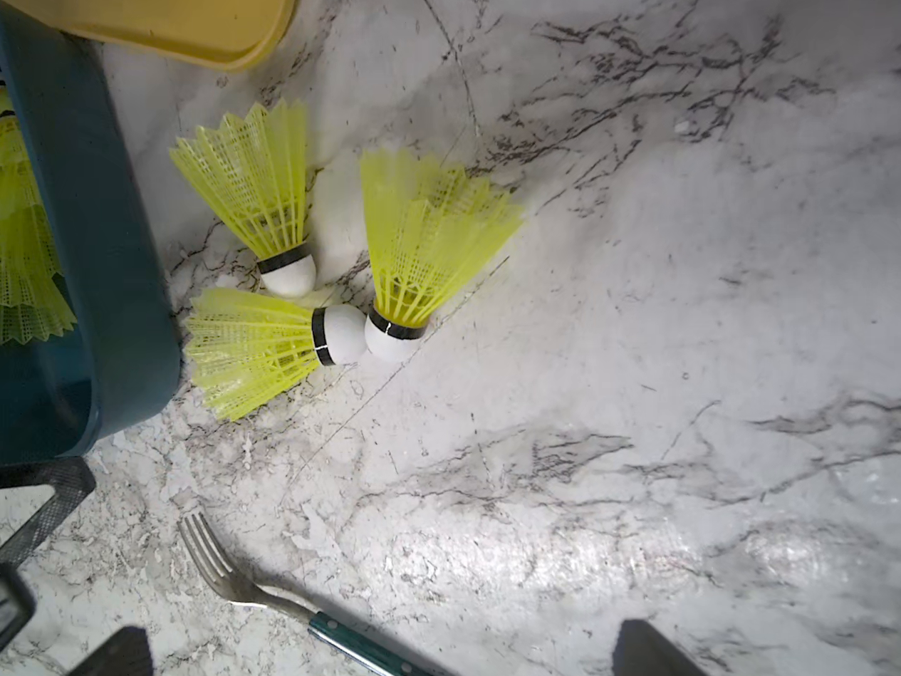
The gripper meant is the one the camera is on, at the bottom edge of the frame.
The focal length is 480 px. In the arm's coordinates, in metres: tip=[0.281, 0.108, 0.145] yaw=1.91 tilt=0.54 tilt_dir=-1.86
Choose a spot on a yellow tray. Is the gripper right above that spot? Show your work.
Yellow tray: at (171, 15)
Spot straight below the gripper: (514, 461)
Gap right in the picture ~ -0.188 m
Gap up in the picture ~ 0.206 m
Picture right, in the arm's axes = (cos(yaw), sin(yaw)) = (cos(1.91), sin(1.91)) = (-0.333, 0.943)
Picture up, in the arm's axes = (-sin(yaw), cos(yaw)) = (-0.943, -0.333)
Move = gap right * picture right + gap up * picture up = -0.188 * (-0.333, 0.943) + 0.206 * (-0.943, -0.333) = (-0.132, -0.246) m
Goal = tip + move = (0.281, 0.108) + (-0.132, -0.246) = (0.149, -0.138) m
Distance to move = sqrt((-0.132)**2 + (-0.246)**2) = 0.279 m
Lined up (within 0.02 m)? 0.279 >= 0.02, so no
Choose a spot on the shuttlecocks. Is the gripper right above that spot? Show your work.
Shuttlecocks: at (1, 194)
Spot straight below the gripper: (514, 461)
Gap right in the picture ~ -0.271 m
Gap up in the picture ~ 0.119 m
Picture right, in the arm's axes = (cos(yaw), sin(yaw)) = (cos(1.91), sin(1.91)) = (-0.333, 0.943)
Picture up, in the arm's axes = (-sin(yaw), cos(yaw)) = (-0.943, -0.333)
Move = gap right * picture right + gap up * picture up = -0.271 * (-0.333, 0.943) + 0.119 * (-0.943, -0.333) = (-0.022, -0.295) m
Goal = tip + move = (0.281, 0.108) + (-0.022, -0.295) = (0.259, -0.187) m
Distance to move = sqrt((-0.022)**2 + (-0.295)**2) = 0.296 m
Lined up (within 0.02 m)? 0.296 >= 0.02, so no
